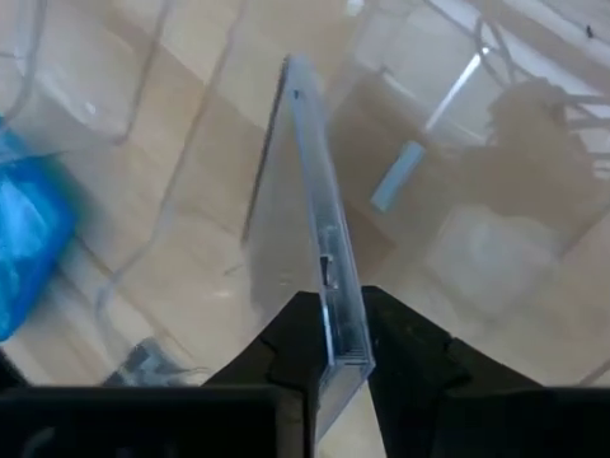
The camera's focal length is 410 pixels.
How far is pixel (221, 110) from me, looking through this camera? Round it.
Estimated at 0.25 meters.
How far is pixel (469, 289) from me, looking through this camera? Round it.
Estimated at 0.22 meters.
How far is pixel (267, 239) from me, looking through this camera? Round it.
Estimated at 0.26 meters.
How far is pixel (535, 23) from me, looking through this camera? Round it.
Estimated at 0.18 meters.
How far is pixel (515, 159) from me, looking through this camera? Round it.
Estimated at 0.20 meters.
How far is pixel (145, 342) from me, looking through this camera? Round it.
Estimated at 0.33 meters.
